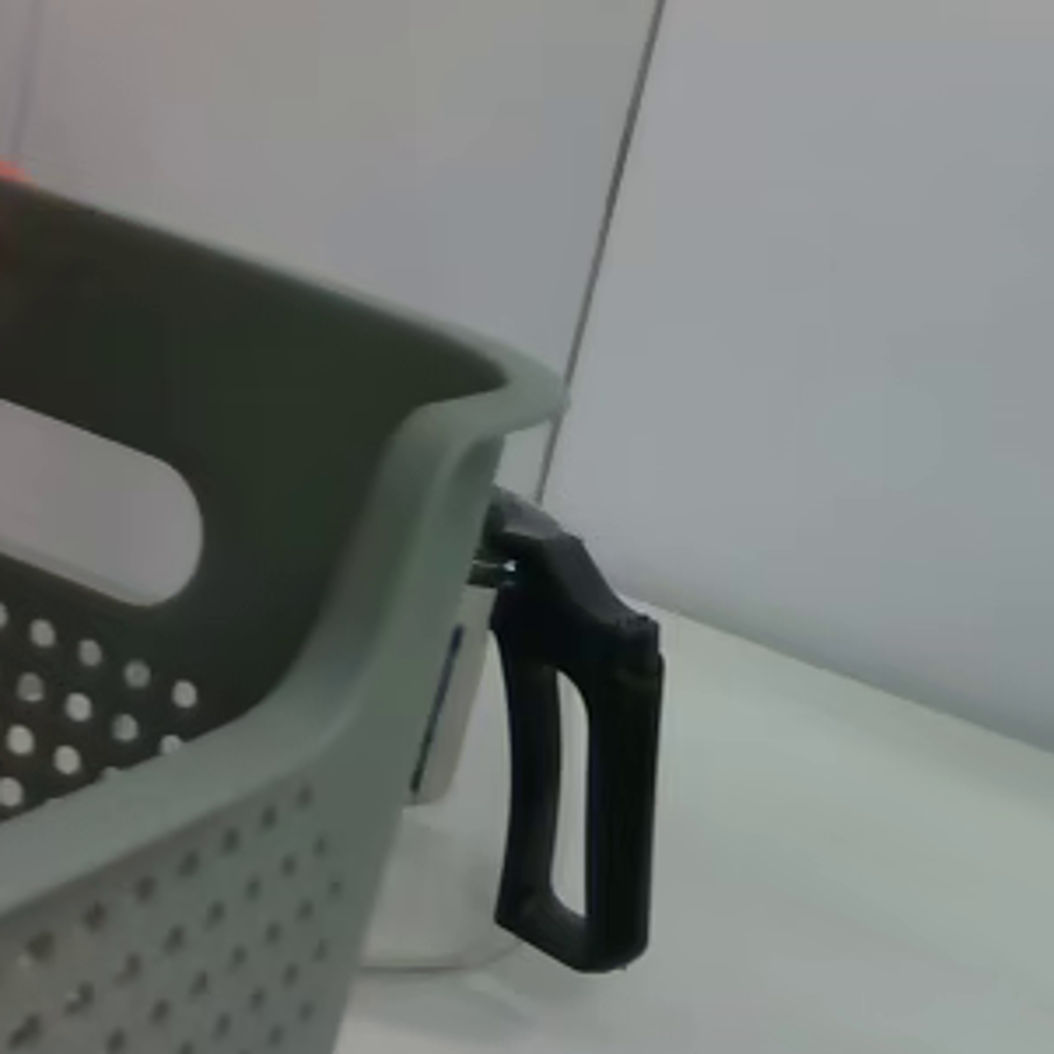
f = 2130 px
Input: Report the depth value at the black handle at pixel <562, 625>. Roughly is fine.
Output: Depth: 0.51 metres.
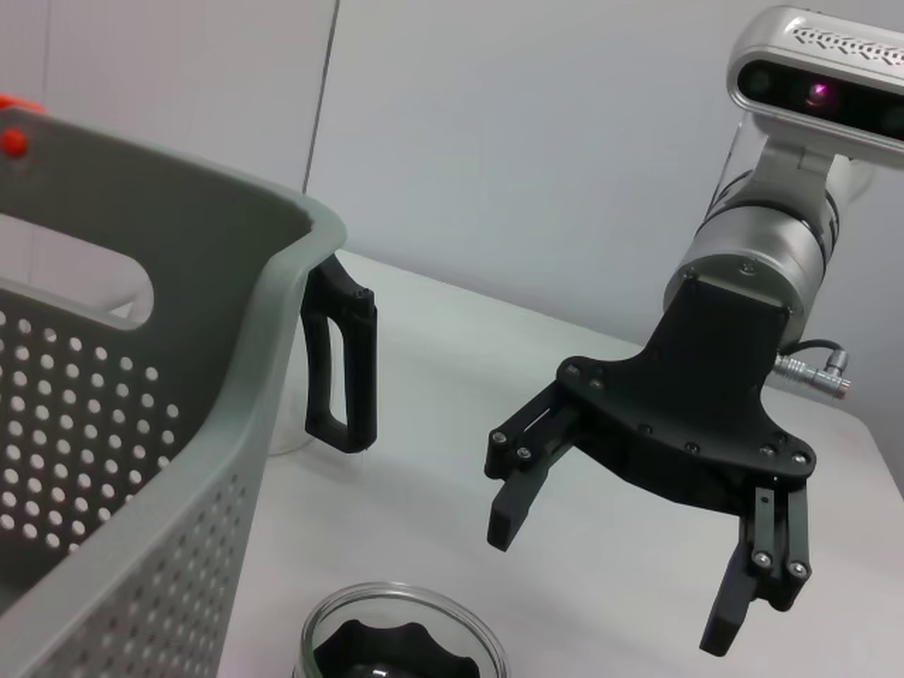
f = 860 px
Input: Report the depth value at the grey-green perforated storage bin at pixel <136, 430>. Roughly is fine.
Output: Depth: 0.30 metres.
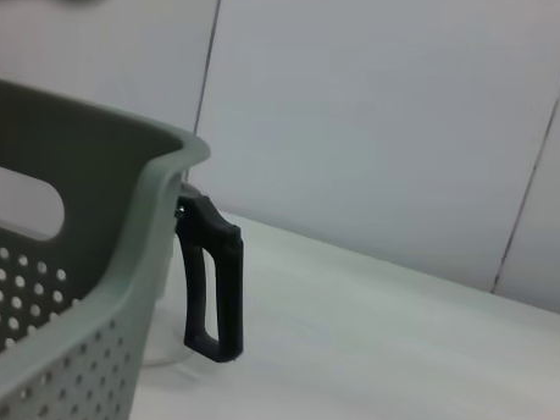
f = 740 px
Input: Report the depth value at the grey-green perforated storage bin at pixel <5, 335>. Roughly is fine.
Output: Depth: 0.34 metres.
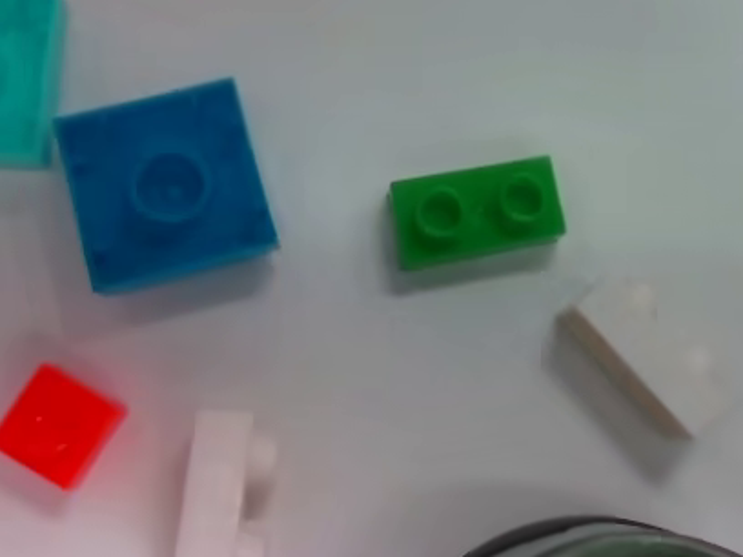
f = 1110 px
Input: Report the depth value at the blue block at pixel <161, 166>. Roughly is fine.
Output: Depth: 0.20 metres.
